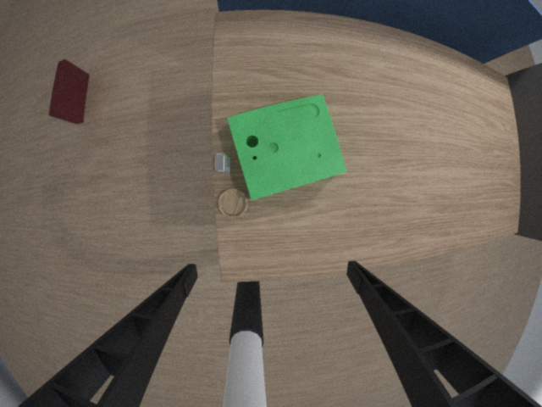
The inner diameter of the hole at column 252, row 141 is 2.5 centimeters.
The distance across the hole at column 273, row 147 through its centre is 2.1 centimeters.
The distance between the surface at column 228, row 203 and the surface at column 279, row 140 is 17.5 centimeters.
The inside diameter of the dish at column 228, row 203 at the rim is 5.6 centimeters.
